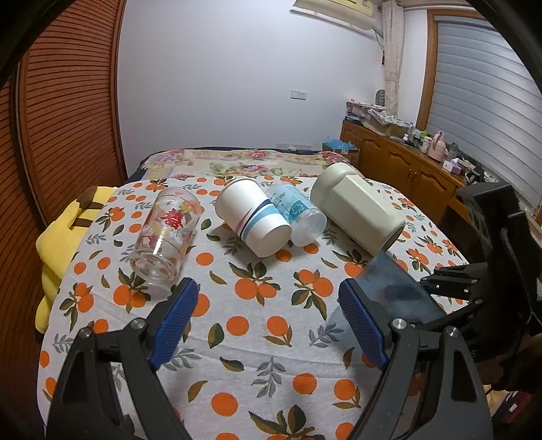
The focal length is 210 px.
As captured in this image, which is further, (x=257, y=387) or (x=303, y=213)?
(x=303, y=213)

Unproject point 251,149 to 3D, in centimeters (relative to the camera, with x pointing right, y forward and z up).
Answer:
(-12.9, 142.3, 54.3)

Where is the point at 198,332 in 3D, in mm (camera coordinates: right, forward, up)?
(-65, 165, -98)

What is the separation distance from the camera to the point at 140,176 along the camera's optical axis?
0.923 metres

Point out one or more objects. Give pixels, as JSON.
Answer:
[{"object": "yellow plush toy", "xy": [64, 237]}]

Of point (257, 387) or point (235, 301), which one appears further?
point (235, 301)

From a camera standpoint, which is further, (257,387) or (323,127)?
(323,127)

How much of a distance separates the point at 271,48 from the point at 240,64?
1.186 feet

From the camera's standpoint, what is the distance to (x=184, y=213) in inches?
8.73

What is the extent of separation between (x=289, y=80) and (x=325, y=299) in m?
2.211

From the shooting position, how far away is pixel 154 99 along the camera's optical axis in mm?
1569

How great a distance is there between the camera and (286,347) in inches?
6.44

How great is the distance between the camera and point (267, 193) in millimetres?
294

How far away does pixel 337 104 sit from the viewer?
6.564 ft

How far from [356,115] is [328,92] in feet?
1.315

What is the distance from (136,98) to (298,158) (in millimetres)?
1756

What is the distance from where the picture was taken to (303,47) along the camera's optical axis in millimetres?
1536

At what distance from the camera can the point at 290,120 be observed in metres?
2.047
